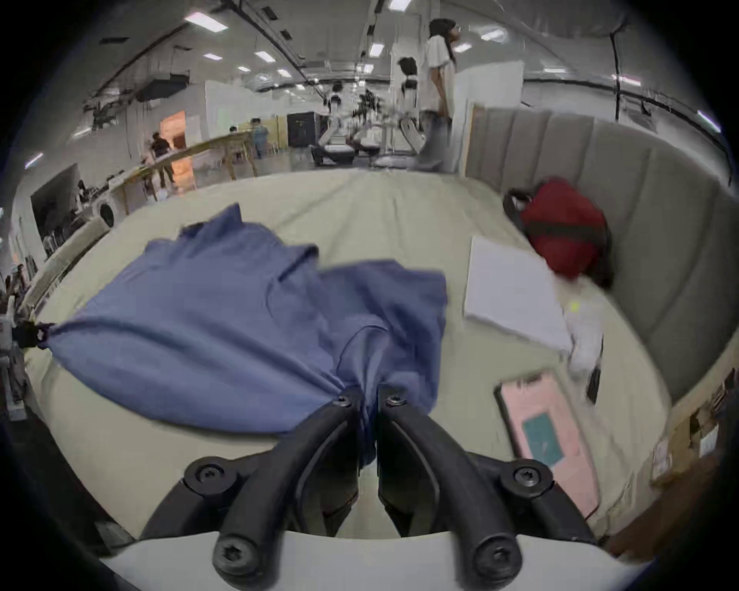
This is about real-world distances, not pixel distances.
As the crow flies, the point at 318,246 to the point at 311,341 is 20.7 centimeters.
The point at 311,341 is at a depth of 15.8 centimeters.
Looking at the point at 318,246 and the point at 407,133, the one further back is the point at 407,133.
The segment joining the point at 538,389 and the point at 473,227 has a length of 35.1 centimeters.
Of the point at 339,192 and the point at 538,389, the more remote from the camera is the point at 339,192.
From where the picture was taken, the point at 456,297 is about 25.2 centimeters away.
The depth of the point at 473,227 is 40.8 centimeters.
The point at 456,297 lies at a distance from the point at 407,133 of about 239.4 centimeters.
